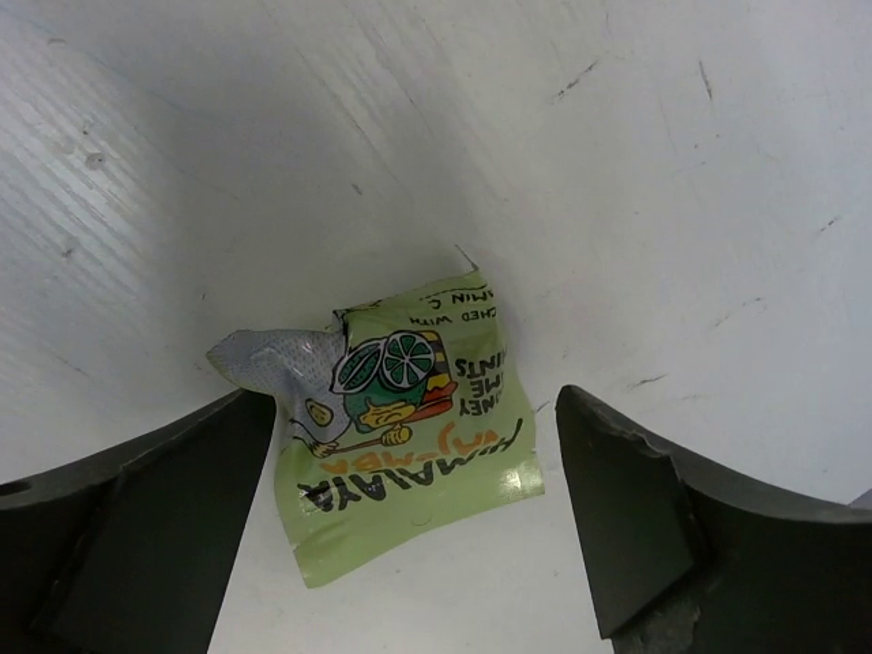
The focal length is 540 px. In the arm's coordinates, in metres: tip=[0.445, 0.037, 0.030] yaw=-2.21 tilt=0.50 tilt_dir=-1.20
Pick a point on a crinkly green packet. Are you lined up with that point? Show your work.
Crinkly green packet: at (410, 436)
Where the gripper would land: (413, 394)
Offset right in the image ≈ -0.001 m
Offset up in the image ≈ -0.016 m
Image right, in the arm's axes = (cos(yaw), sin(yaw)) = (cos(-2.21), sin(-2.21)) = (-0.597, -0.803)
Image up, in the arm's axes = (-sin(yaw), cos(yaw)) = (0.803, -0.597)
Move = offset right · image right + offset up · image up = -0.001 · (-0.597, -0.803) + (-0.016) · (0.803, -0.597) = (-0.012, 0.010) m
New position = tip + move = (0.445, 0.037) + (-0.012, 0.010) = (0.433, 0.047) m
Length of the move = √((-0.012)² + 0.010²) = 0.016 m
Lined up (within 0.02 m)? 0.016 < 0.02, so yes
